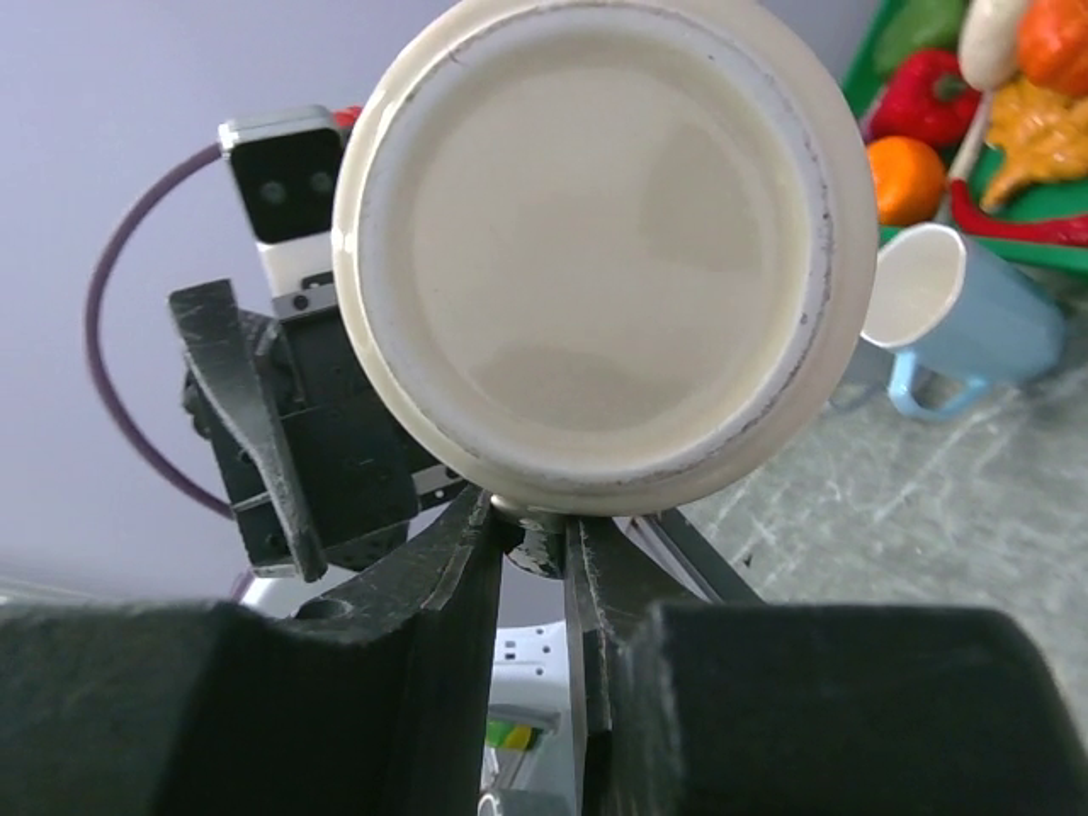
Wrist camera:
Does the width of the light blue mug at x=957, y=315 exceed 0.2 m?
No

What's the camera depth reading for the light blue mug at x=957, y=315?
About 0.386 m

